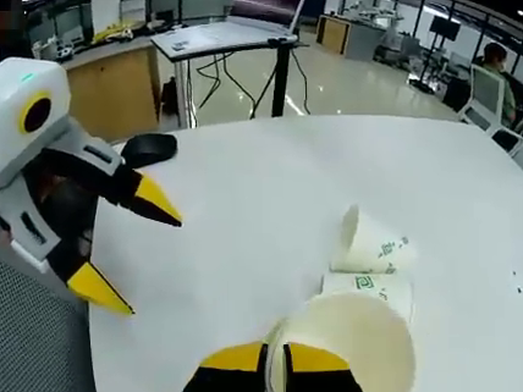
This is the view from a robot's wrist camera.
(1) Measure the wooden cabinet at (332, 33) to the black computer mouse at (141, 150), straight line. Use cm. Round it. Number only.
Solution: 470
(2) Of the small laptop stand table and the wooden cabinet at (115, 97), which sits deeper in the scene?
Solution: wooden cabinet
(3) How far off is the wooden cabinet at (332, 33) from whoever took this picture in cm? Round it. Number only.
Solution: 360
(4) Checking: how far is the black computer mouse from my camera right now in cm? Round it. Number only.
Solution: 37
